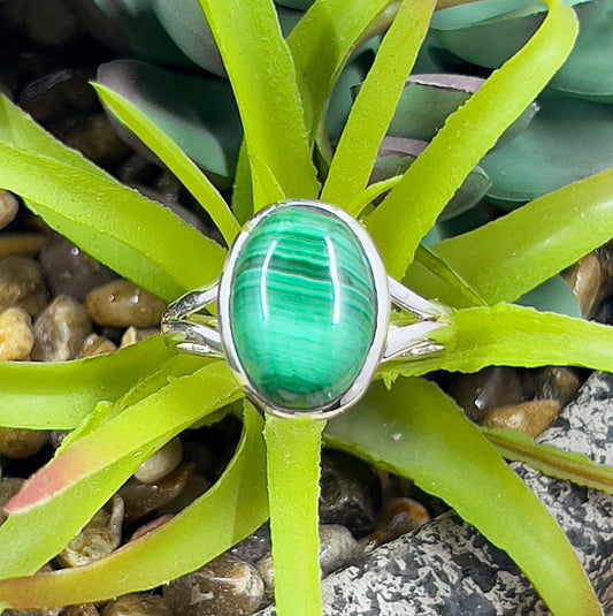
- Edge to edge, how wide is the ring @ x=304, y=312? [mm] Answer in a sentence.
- The physical width of the ring @ x=304, y=312 comes out to 19mm.
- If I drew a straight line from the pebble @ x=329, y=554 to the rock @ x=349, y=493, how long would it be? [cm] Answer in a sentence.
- Going straight from the pebble @ x=329, y=554 to the rock @ x=349, y=493 covers 0.7cm.
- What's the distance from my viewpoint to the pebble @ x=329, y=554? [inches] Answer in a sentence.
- From the viewpoint of this photo, the pebble @ x=329, y=554 is 4.6in away.
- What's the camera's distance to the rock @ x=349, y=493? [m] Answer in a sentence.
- Looking through the camera, the rock @ x=349, y=493 is about 0.121m away.
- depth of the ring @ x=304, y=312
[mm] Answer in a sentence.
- The camera sees the ring @ x=304, y=312 at a depth of 93mm.
